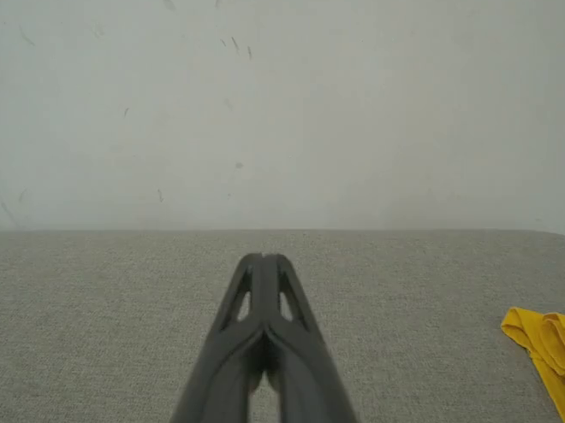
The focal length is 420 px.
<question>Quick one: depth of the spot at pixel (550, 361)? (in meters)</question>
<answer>0.284 m.</answer>
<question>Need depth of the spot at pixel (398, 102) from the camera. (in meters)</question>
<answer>Roughly 0.564 m from the viewpoint.</answer>
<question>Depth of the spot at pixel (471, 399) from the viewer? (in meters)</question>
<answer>0.267 m from the camera.</answer>
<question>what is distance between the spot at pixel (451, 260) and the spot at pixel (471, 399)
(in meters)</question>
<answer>Straight line: 0.185 m.</answer>
